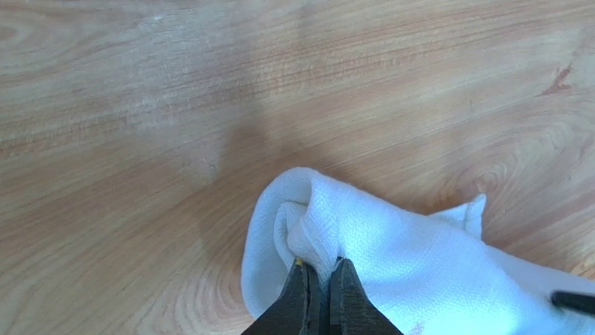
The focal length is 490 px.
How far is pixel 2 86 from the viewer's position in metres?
0.12

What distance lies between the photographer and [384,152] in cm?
18.2

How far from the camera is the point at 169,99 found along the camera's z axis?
0.14 m

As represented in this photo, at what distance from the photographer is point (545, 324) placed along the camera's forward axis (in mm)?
185

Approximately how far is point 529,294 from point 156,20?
0.17m

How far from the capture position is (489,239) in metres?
0.23

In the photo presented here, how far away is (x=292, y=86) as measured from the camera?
15.5 cm

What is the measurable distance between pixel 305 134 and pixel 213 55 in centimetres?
3.9

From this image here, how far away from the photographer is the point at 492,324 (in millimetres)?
172

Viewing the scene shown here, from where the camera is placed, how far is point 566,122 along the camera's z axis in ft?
0.80

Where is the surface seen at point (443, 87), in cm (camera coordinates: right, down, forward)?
(5.7, -3.1, 19.0)

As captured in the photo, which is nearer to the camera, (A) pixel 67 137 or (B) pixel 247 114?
(A) pixel 67 137

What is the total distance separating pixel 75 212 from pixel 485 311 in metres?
0.14

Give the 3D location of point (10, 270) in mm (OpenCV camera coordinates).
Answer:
(-72, 26, 125)

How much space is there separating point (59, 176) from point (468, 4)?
0.15 metres

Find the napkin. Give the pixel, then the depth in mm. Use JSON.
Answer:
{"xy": [428, 277], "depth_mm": 164}

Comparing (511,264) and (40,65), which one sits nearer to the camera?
(40,65)

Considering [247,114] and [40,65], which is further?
[247,114]
